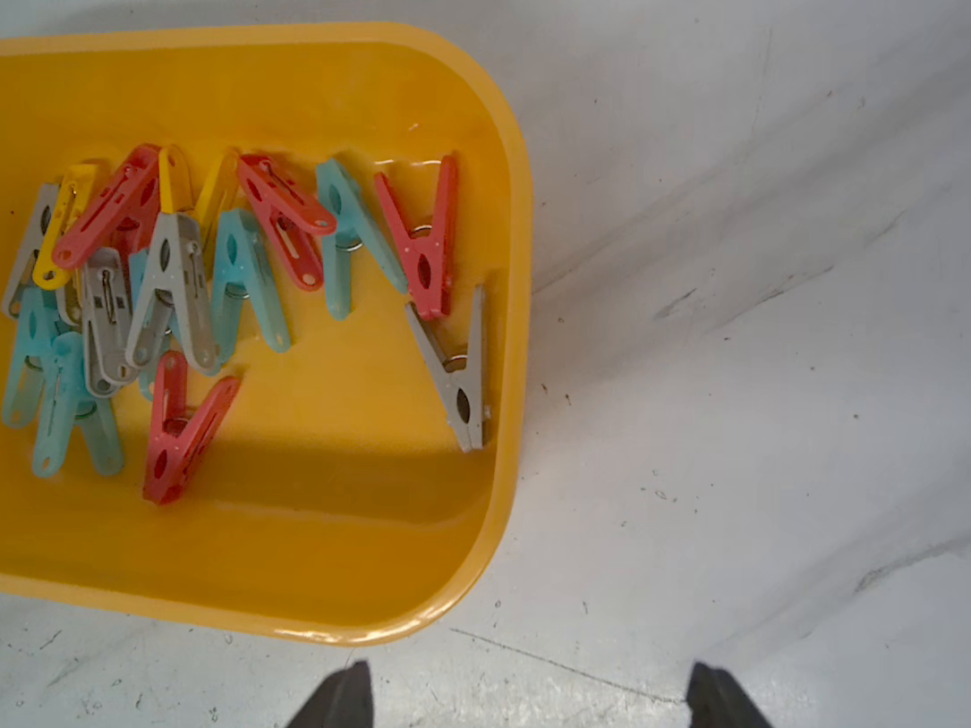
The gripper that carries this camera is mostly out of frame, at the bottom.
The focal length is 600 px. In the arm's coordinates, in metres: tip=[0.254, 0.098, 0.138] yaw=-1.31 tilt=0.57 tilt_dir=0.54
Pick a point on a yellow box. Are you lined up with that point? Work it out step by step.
Yellow box: at (333, 529)
Where the gripper would land: (597, 540)
Gap right in the picture ≈ -0.101 m
Gap up in the picture ≈ 0.001 m
Picture right, in the arm's axes = (cos(yaw), sin(yaw)) = (cos(-1.31), sin(-1.31)) = (0.258, -0.966)
Picture up, in the arm's axes = (-sin(yaw), cos(yaw)) = (0.966, 0.258)
Move = gap right · picture right + gap up · picture up = -0.101 · (0.258, -0.966) + 0.001 · (0.966, 0.258) = (-0.025, 0.098) m
Goal = tip + move = (0.254, 0.098) + (-0.025, 0.098) = (0.229, 0.196) m
Distance to move = √((-0.025)² + 0.098²) = 0.101 m
Lined up (within 0.02 m)? 0.101 ≥ 0.02, so no
